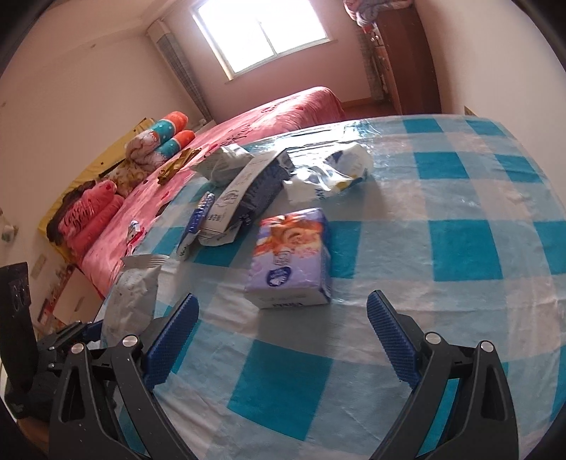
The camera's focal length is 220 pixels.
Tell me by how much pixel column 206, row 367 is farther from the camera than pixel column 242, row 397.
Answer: 23 mm.
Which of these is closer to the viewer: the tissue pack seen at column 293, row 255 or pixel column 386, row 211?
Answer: The tissue pack seen at column 293, row 255.
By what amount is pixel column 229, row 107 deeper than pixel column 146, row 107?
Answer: 551 mm.
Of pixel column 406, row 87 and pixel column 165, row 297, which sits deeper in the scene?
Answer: Pixel column 406, row 87.
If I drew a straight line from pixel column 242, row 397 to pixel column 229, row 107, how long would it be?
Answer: 3223 mm.
